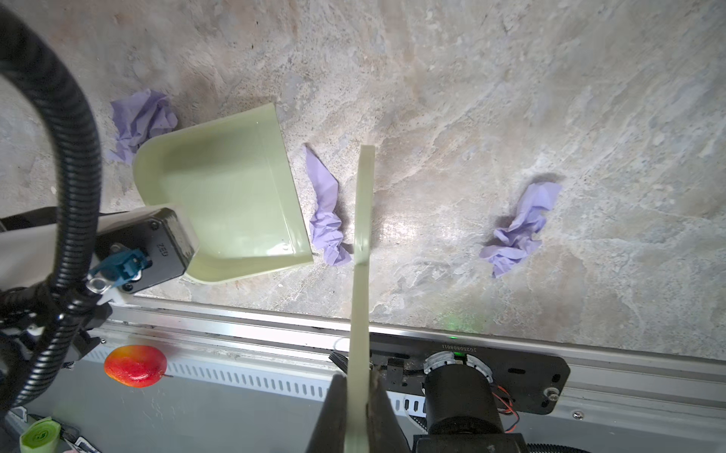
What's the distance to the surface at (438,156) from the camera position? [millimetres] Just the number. 195
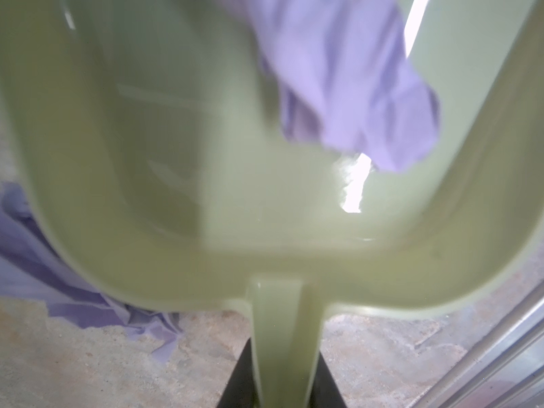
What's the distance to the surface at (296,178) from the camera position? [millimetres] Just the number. 75
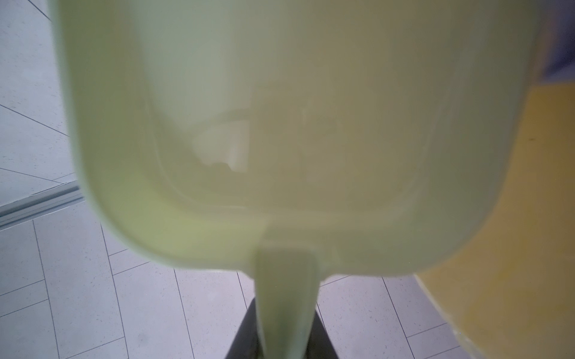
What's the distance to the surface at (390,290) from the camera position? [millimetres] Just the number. 369
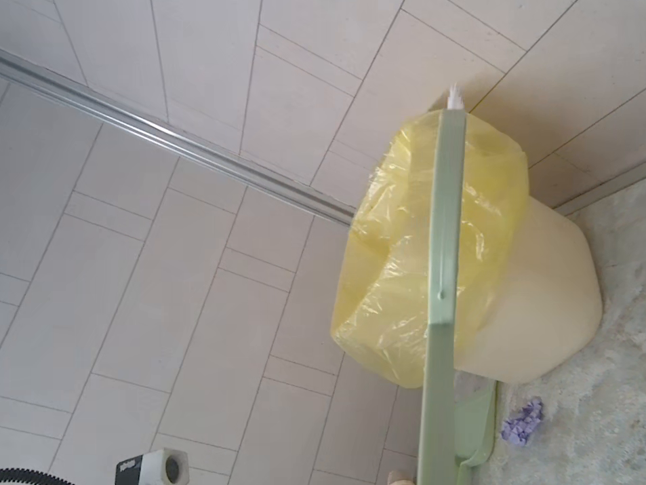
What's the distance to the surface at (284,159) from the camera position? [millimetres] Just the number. 864
